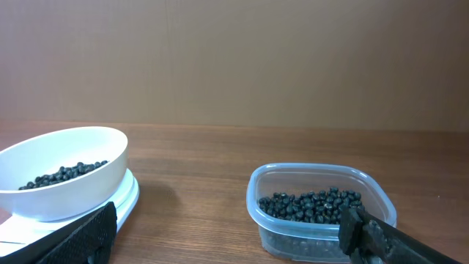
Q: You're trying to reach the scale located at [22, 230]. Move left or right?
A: left
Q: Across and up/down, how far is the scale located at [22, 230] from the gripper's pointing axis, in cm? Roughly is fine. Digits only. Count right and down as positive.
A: -26, 16
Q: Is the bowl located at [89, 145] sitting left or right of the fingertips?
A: left
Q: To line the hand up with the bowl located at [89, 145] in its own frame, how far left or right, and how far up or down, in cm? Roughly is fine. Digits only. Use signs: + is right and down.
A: -24, 11
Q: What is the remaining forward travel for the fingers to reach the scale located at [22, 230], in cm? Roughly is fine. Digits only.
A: 14
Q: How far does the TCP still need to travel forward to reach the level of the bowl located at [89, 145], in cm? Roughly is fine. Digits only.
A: 27
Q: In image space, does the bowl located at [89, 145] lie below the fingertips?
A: no
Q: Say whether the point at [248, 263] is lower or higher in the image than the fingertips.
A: lower
